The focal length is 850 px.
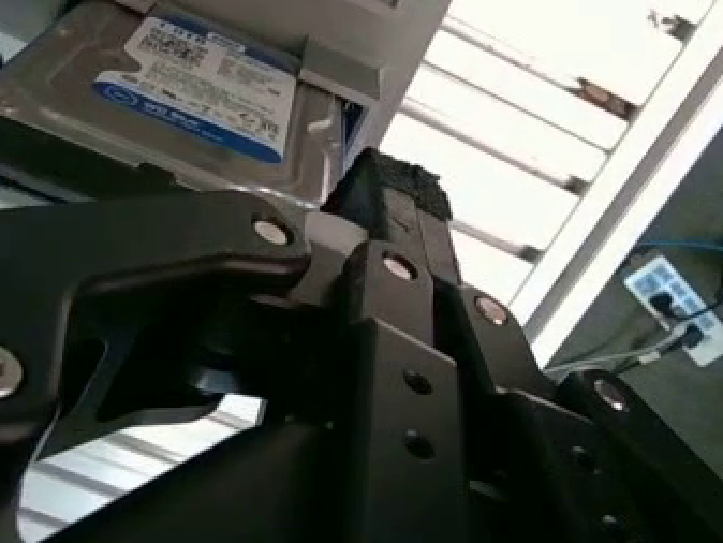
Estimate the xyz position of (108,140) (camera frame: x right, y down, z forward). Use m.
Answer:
(-0.066, -0.034, 0.219)

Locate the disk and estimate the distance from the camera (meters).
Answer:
(176, 89), 0.266 meters

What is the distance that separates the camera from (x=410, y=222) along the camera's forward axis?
0.153m

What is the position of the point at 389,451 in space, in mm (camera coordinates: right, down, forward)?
(3, 18, 84)

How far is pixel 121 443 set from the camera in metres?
0.469

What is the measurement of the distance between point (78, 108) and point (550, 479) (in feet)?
0.582

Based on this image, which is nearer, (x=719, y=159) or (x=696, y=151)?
(x=696, y=151)

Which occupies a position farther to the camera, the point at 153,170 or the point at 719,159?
the point at 719,159

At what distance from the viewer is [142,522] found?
73 mm

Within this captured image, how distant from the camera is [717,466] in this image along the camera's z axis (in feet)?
5.246

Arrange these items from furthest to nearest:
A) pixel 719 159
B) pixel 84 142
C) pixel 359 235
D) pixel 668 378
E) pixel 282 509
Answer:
pixel 668 378, pixel 719 159, pixel 84 142, pixel 359 235, pixel 282 509

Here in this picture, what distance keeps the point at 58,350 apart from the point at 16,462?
0.011 metres

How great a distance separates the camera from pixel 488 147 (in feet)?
1.255

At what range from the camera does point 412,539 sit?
7.5 cm

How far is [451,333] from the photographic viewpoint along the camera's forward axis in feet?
0.418

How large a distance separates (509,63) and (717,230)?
1.105 meters

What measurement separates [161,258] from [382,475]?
3.8 cm

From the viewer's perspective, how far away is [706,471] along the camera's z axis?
11.8cm
